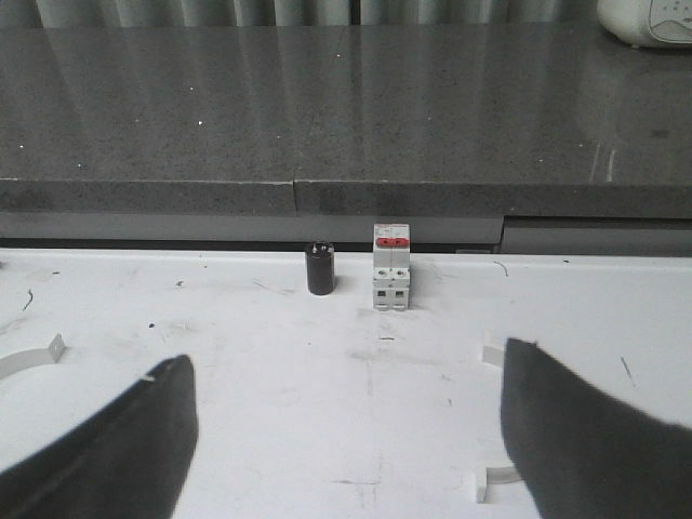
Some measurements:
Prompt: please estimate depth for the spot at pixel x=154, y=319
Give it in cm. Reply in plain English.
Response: Estimated at 53.4 cm.

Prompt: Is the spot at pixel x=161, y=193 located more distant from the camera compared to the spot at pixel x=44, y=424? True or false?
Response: true

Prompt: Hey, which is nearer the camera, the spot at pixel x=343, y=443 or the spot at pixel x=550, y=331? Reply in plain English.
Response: The closer one is the spot at pixel x=343, y=443.

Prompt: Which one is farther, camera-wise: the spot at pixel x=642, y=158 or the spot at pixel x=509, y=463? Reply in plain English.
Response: Probably the spot at pixel x=642, y=158.

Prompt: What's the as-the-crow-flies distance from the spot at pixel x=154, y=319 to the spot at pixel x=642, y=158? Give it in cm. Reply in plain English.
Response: Just about 52.9 cm.

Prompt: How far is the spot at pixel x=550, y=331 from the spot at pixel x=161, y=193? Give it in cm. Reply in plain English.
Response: 42.0 cm

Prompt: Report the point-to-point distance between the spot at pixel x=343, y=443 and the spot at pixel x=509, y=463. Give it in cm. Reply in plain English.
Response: That's roughly 12.5 cm.

